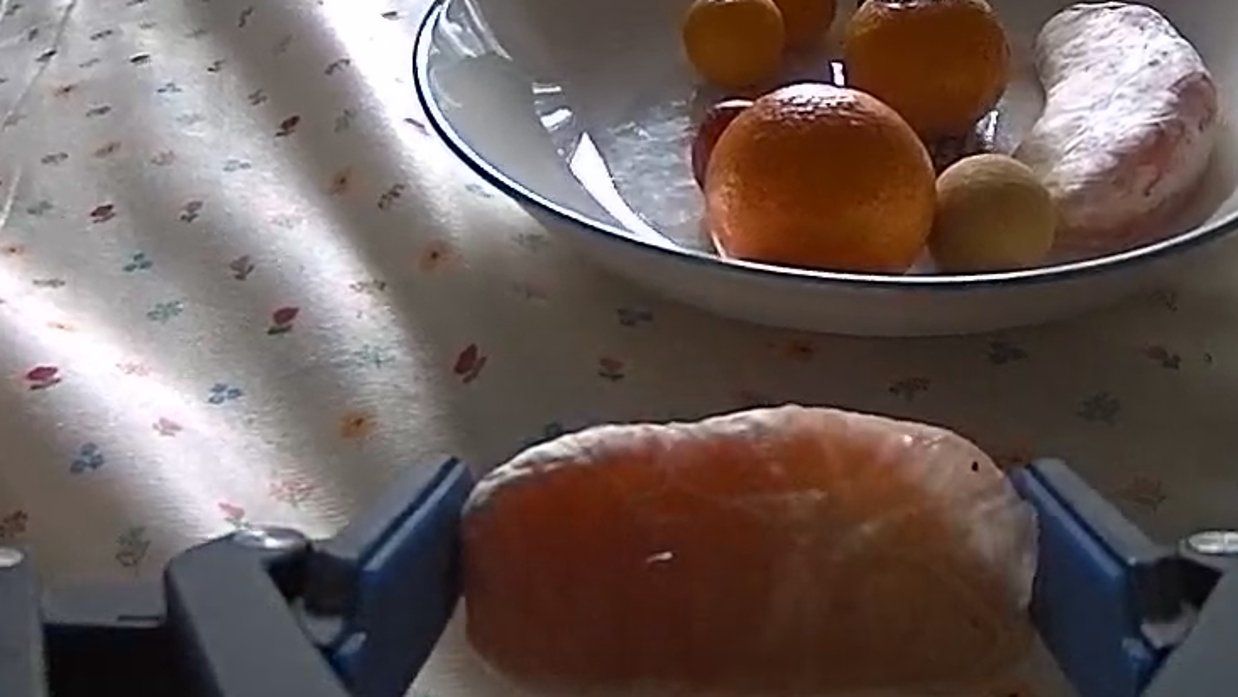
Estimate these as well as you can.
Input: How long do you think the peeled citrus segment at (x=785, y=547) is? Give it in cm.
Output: Approx. 6.2 cm.
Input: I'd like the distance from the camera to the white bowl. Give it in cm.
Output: Approx. 29.5 cm.
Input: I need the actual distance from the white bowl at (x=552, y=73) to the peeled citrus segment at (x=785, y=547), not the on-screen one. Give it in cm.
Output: Approx. 18.5 cm.
